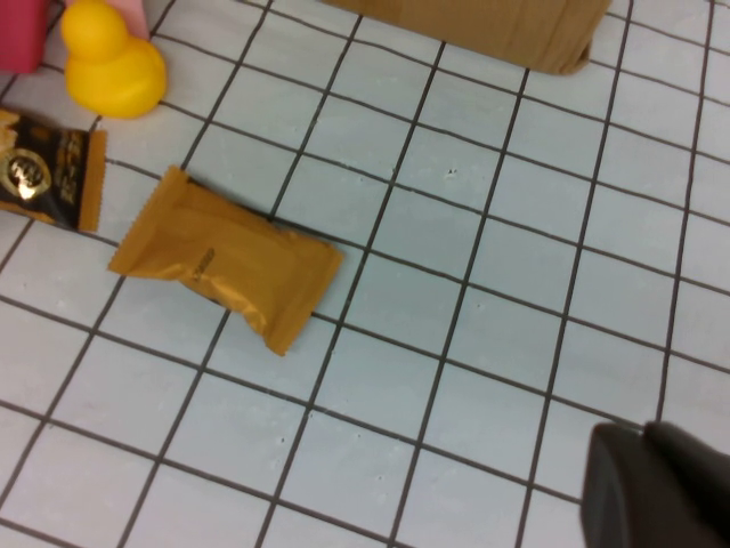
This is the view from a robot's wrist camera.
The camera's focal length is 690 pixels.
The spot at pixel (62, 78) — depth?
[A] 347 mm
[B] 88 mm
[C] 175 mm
A
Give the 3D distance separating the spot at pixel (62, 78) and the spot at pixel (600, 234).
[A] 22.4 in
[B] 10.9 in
B
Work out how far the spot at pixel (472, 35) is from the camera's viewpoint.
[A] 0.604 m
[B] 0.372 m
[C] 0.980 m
B
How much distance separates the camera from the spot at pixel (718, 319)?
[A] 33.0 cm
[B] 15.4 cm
A
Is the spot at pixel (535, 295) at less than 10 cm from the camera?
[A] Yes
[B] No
B
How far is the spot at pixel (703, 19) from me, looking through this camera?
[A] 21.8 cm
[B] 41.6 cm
B
